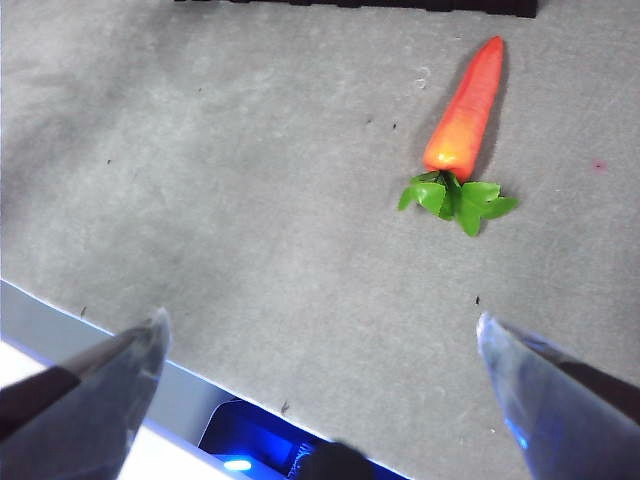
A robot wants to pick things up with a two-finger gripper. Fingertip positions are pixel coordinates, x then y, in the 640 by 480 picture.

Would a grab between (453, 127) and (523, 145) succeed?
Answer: No

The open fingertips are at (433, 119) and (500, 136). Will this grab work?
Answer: Yes

